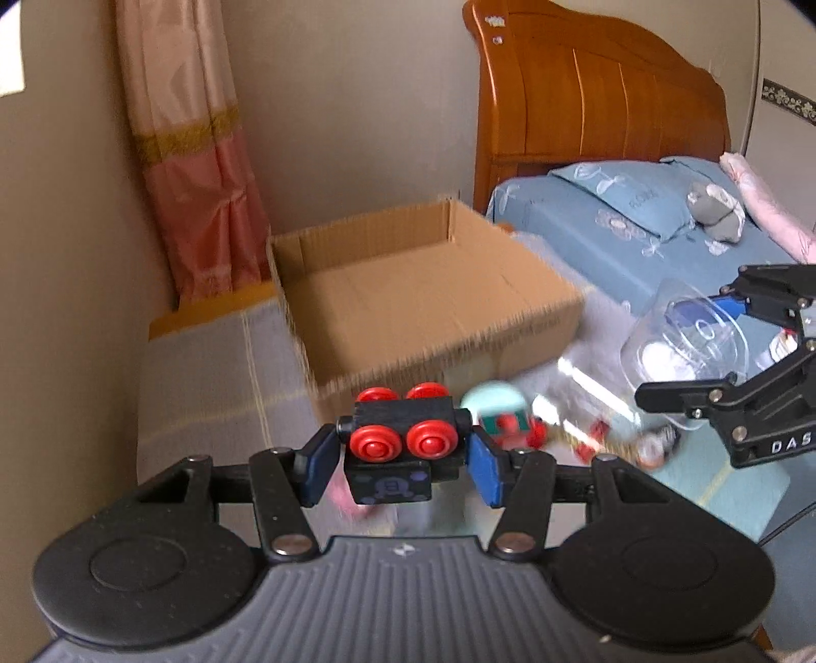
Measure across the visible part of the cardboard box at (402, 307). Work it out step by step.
Physical size ~ 27.7 cm
Opposite edges: (291, 329), (560, 277)
Size in the image = sqrt((560 - 291)**2 + (329 - 277)**2) = 274 px
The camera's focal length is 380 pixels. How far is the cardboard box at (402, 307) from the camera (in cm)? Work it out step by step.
Distance from the camera = focal length * physical size / size in the image = 380 * 27.7 / 274 = 38.4 cm
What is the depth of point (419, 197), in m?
1.22
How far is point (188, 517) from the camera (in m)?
0.06
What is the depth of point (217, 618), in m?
0.04
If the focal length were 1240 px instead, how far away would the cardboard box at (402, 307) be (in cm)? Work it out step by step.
Distance from the camera = focal length * physical size / size in the image = 1240 * 27.7 / 274 = 125.4 cm
